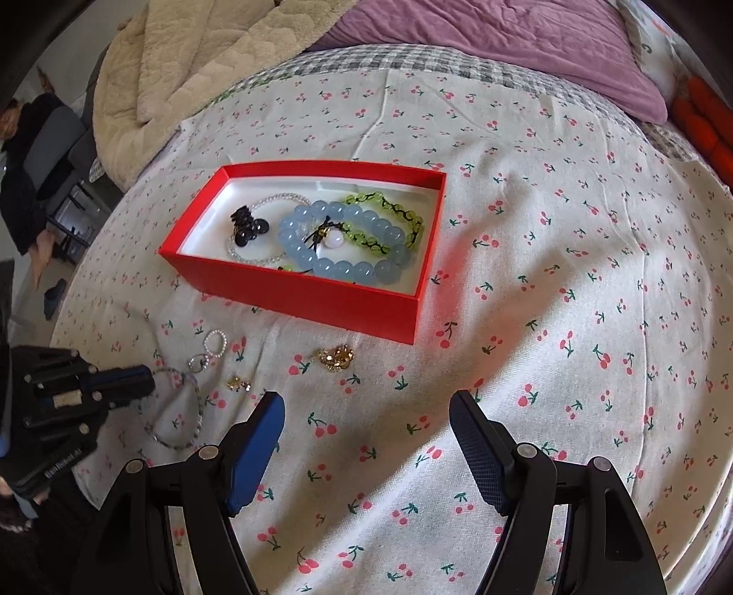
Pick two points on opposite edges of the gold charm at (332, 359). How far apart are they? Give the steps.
True size ≈ 2.1 cm
Endpoints: (320, 362), (353, 355)
Size in the image = √((353 - 320)² + (362 - 355)²) = 34 px
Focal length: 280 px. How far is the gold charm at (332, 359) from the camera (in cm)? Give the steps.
Depth = focal length × true size / size in the image = 280 × 2.1 / 34 = 17.3 cm
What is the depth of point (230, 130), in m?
0.304
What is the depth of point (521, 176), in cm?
19.7
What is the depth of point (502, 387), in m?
0.131
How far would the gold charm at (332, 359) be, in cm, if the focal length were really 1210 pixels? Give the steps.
Depth = focal length × true size / size in the image = 1210 × 2.1 / 34 = 74.7 cm
